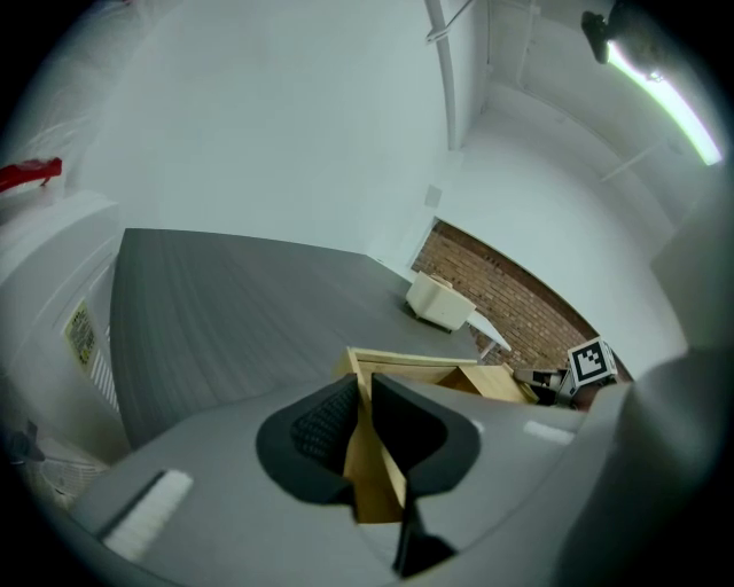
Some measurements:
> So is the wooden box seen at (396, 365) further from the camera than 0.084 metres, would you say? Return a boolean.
true
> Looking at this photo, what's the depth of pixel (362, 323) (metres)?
Somewhere near 0.362 metres.
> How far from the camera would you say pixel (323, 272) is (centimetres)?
Roughly 52.0 centimetres.
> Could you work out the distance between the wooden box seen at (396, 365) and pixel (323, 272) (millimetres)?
That's roughly 421 millimetres.
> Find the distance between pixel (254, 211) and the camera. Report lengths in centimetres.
Pixel (254, 211) sits about 43.9 centimetres away.
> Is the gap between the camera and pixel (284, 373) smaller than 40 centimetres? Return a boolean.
true
